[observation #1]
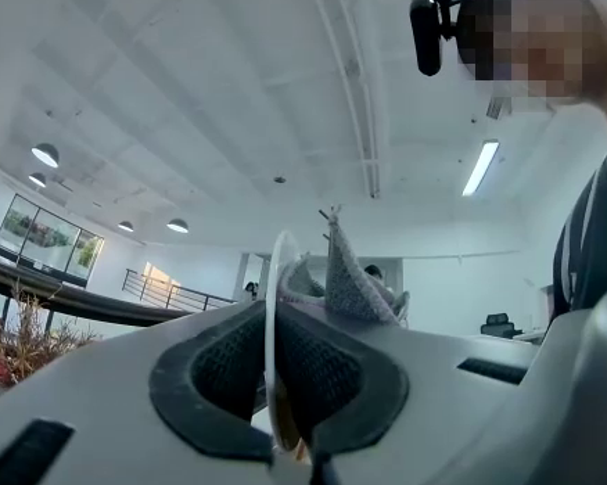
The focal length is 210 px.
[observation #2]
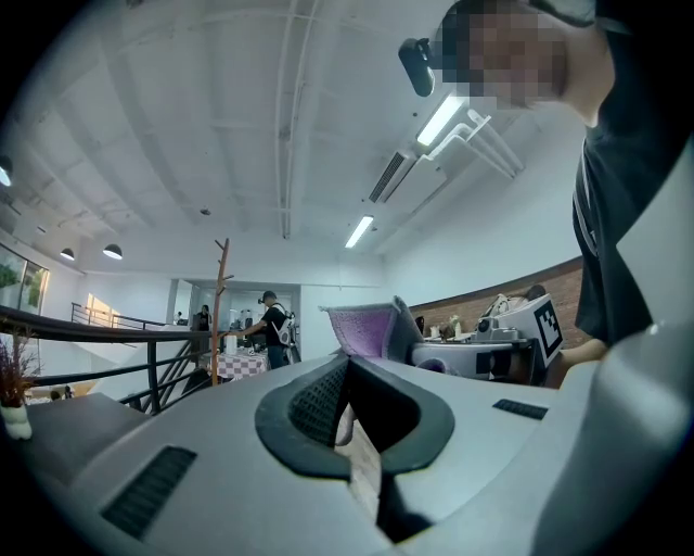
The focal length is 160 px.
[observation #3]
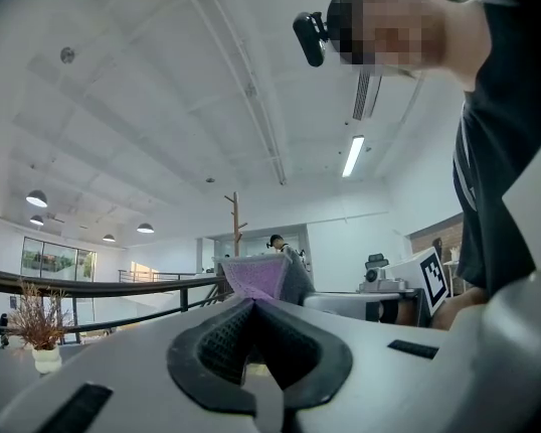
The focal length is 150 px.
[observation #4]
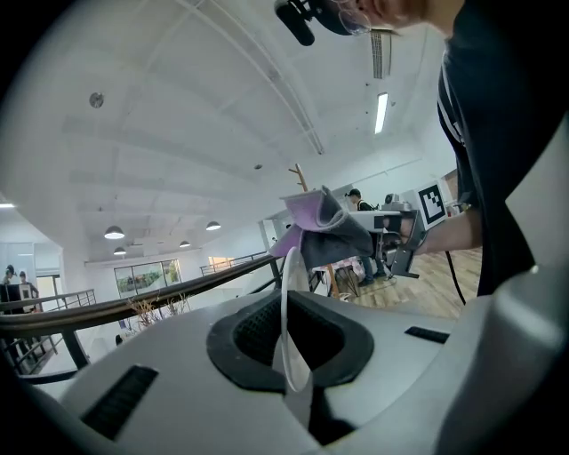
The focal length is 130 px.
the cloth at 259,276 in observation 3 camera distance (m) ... 0.15
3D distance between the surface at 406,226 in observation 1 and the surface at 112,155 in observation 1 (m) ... 6.87
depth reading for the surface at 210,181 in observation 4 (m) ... 4.07
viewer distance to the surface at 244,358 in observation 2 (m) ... 1.55
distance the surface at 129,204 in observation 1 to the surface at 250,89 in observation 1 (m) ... 6.41
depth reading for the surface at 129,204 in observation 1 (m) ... 5.73
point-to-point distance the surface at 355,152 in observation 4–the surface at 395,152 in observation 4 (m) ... 1.24
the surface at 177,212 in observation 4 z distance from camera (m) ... 4.68
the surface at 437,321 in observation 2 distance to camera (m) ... 3.11
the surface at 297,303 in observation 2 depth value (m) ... 4.26
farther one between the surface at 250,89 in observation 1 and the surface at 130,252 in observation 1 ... surface at 130,252 in observation 1
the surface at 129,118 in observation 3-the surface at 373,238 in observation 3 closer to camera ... surface at 129,118 in observation 3
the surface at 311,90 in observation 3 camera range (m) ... 2.04
